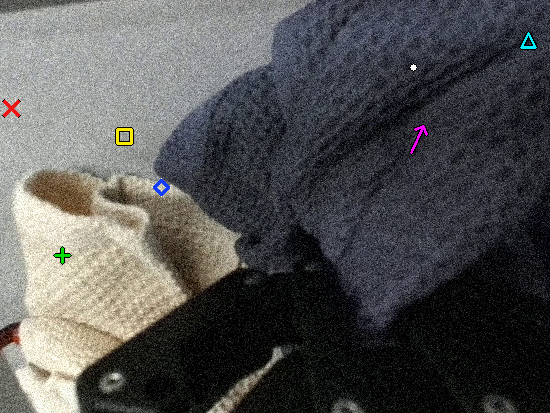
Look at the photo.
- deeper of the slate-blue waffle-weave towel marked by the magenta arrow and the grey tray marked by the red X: the grey tray
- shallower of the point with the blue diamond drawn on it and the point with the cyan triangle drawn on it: the point with the cyan triangle drawn on it
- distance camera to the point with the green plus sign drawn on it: 6 inches
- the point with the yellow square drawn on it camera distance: 7 inches
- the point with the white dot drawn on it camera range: 5 inches
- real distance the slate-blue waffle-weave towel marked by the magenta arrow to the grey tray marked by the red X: 6 inches
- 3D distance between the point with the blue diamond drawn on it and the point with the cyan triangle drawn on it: 5 inches
